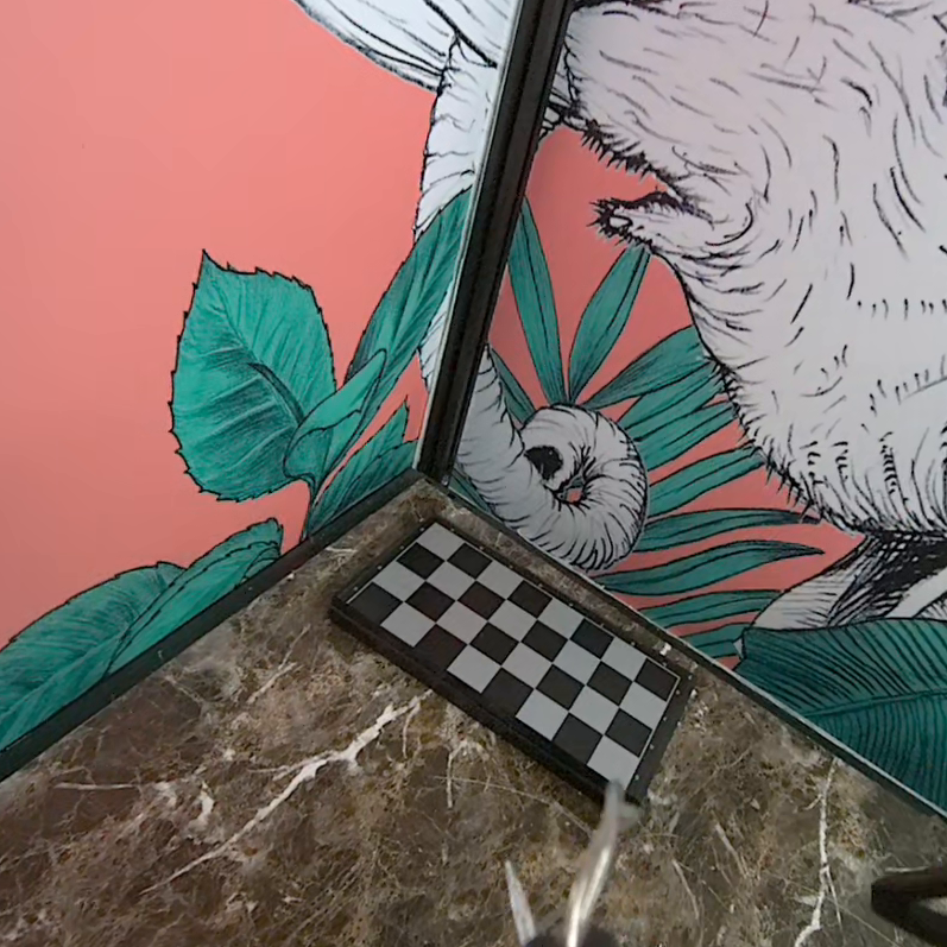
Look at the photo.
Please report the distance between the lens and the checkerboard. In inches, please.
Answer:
25.3
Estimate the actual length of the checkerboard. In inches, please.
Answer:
10.7
